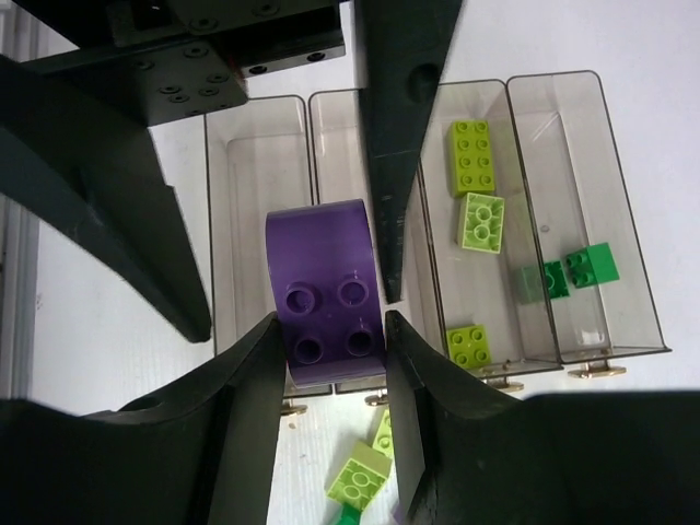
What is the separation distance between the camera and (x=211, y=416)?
71 millimetres

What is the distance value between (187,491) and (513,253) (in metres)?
0.335

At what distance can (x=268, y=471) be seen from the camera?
110 millimetres

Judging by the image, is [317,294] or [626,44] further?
[626,44]

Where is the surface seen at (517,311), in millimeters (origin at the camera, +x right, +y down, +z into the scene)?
(139, 38, 362)

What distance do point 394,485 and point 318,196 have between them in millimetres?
241

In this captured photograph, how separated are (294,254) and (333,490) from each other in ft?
0.858

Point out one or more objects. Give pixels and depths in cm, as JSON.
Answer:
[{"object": "dark green brick", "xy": [591, 264], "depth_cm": 33.9}, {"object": "purple arched brick", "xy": [321, 273], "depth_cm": 12.8}, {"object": "containers", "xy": [246, 186], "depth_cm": 37.6}]

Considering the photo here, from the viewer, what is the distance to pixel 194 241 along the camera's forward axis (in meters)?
0.369

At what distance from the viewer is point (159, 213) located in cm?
13.4

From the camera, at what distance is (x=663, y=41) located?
415 millimetres

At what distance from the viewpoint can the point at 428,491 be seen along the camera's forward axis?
0.067 meters

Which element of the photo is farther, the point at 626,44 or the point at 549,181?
the point at 626,44

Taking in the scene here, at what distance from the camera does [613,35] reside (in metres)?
0.415

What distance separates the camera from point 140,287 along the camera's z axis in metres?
0.125

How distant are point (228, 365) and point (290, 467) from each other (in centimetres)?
27.6

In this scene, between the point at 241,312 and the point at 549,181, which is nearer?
the point at 241,312

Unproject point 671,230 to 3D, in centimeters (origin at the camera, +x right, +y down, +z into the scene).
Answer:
(28.4, -3.2, 38.1)
